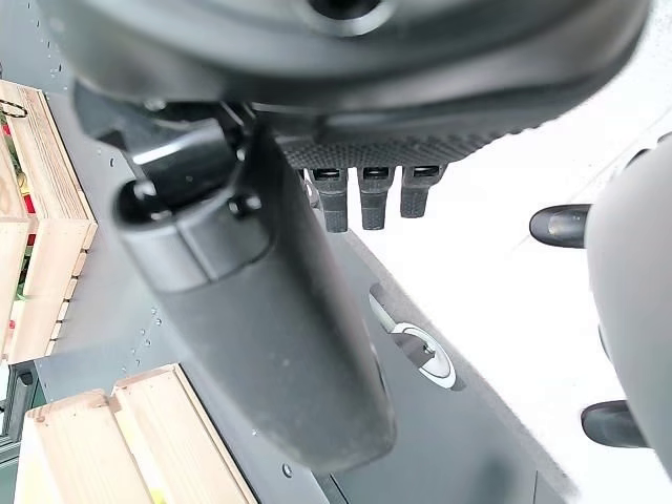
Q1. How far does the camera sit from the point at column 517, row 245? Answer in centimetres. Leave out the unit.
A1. 57

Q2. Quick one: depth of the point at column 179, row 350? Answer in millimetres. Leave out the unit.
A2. 403

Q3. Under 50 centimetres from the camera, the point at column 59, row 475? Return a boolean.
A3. True

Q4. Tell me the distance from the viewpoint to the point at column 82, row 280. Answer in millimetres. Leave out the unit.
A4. 542

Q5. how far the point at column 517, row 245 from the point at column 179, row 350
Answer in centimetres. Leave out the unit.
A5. 57

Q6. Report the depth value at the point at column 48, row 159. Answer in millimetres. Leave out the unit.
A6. 567

